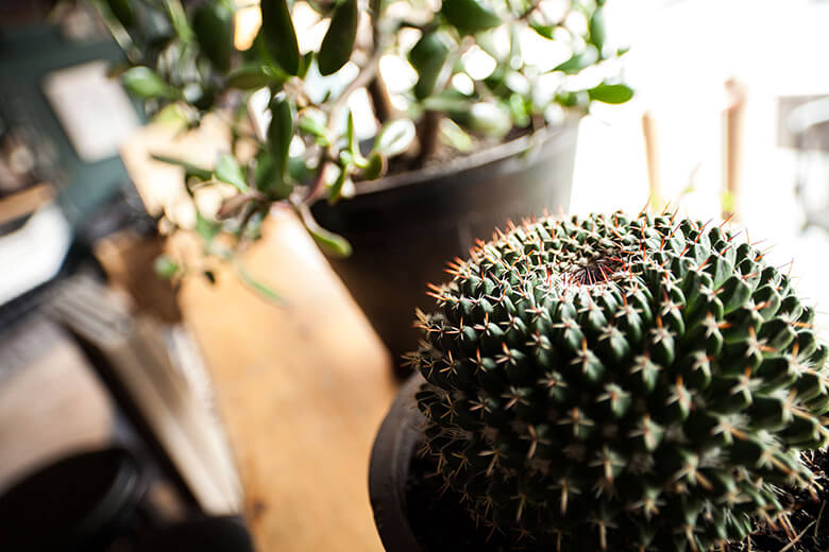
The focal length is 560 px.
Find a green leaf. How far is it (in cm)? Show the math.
Location: (281, 132)
Edge pixels: (280, 176), (282, 93)
Apparent size = √((282 - 280)² + (176 - 93)²) = 83 px
True size ≈ 3.8 cm
Distance = focal length · true size / apparent size = 560 · 3.8 / 83 = 25.6 cm
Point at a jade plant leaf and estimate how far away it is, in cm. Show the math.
Location: (147, 84)
Edge pixels: (122, 74), (176, 96)
Apparent size = √((176 - 122)² + (96 - 74)²) = 58 px
True size ≈ 3.9 cm
Distance = focal length · true size / apparent size = 560 · 3.9 / 58 = 37.7 cm
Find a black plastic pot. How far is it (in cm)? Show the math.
Location: (440, 222)
Edge pixels: (347, 283), (576, 133)
Apparent size = √((576 - 347)² + (283 - 133)²) = 274 px
True size ≈ 19.8 cm
Distance = focal length · true size / apparent size = 560 · 19.8 / 274 = 40.5 cm
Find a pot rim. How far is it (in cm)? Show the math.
Location: (467, 159)
Edge pixels: (354, 195), (577, 125)
Apparent size = √((577 - 354)² + (195 - 125)²) = 234 px
True size ≈ 16.6 cm
Distance = focal length · true size / apparent size = 560 · 16.6 / 234 = 39.7 cm
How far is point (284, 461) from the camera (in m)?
0.433
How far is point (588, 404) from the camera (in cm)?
21.8
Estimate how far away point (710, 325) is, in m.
0.213
